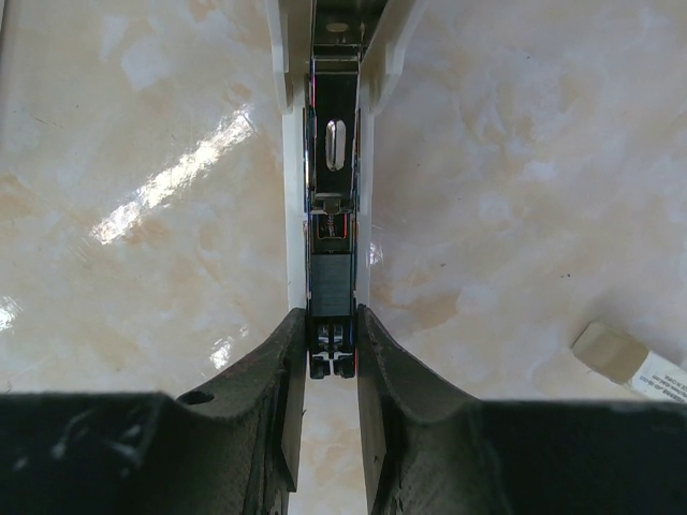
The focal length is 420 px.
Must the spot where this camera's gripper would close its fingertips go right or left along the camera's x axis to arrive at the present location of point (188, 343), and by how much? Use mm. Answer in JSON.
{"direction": "left", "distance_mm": 56}

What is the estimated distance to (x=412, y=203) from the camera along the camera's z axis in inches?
6.10

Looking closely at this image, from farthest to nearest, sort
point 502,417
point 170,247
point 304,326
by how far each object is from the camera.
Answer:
point 170,247 → point 304,326 → point 502,417

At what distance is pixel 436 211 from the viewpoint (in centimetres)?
15.7

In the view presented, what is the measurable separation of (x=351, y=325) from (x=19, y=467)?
11.1 cm

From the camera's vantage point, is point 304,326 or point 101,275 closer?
point 304,326

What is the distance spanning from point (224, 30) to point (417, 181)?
0.081 meters

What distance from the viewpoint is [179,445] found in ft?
0.122

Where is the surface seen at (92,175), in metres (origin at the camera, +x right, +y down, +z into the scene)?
(-0.085, -0.029, 0.142)

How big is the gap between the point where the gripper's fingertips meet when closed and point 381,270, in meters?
0.027

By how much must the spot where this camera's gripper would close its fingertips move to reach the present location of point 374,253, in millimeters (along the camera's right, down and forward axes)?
(15, -23, 10)

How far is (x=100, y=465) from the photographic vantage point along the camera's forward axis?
31mm

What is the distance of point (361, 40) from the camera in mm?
108

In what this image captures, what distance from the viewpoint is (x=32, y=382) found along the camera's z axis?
0.161 metres

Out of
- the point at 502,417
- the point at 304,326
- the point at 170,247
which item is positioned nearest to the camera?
the point at 502,417

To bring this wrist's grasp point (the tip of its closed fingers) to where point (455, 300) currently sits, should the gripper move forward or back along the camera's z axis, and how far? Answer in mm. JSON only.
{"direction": "forward", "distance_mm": 19}

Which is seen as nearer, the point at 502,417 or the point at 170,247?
the point at 502,417

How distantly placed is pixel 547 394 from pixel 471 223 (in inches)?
3.47

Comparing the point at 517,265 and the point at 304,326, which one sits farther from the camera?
the point at 517,265

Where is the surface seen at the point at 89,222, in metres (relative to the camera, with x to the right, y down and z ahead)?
(-0.089, -0.013, 0.146)

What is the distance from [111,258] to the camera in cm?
15.0

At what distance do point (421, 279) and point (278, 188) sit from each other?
64 millimetres

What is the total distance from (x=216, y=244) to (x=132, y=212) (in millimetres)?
30

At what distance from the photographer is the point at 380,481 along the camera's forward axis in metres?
0.074

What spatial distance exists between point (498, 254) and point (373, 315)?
62mm

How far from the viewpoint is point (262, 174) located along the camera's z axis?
0.147 meters

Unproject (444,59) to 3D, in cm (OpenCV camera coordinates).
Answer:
(3.5, -6.9, 14.2)
